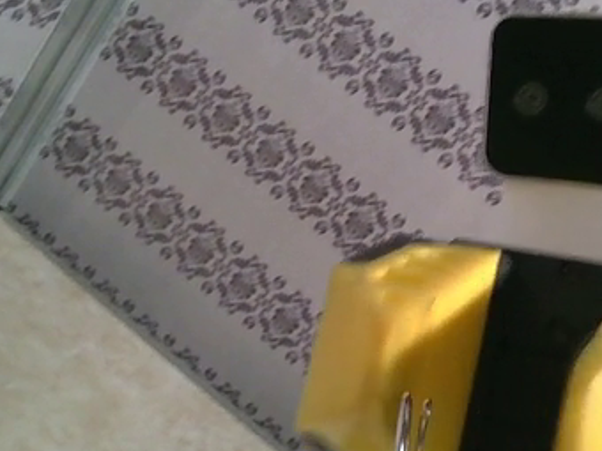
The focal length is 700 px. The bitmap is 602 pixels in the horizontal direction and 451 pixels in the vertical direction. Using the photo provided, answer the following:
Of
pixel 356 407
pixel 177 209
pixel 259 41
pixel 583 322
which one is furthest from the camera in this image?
pixel 177 209

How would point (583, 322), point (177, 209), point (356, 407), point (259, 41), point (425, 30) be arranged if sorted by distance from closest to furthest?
point (356, 407) → point (583, 322) → point (425, 30) → point (259, 41) → point (177, 209)

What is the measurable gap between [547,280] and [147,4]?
2.213ft

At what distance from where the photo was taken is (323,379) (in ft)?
0.385

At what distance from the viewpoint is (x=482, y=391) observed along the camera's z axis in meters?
0.169

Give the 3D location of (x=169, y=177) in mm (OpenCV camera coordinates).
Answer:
(-139, -51, 771)

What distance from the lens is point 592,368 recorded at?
0.285 ft

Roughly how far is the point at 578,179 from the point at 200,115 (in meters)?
0.614

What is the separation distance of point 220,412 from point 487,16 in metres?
0.454

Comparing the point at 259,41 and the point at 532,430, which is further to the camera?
the point at 259,41

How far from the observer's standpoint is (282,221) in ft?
2.418

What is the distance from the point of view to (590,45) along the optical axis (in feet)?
0.538

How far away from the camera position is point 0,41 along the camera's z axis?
27.93 inches

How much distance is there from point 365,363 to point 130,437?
50.7 centimetres

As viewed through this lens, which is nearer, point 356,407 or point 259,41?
point 356,407

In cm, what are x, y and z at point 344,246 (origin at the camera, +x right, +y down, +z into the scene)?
(4.6, 2.2, 72.0)

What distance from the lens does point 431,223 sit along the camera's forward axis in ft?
2.260

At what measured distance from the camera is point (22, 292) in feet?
2.129

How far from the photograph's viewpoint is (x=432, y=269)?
0.141 metres

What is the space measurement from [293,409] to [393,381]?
669 millimetres

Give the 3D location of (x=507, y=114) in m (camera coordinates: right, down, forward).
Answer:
(0.054, -0.029, 0.179)

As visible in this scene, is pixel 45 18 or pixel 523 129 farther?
pixel 45 18

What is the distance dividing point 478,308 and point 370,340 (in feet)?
0.189
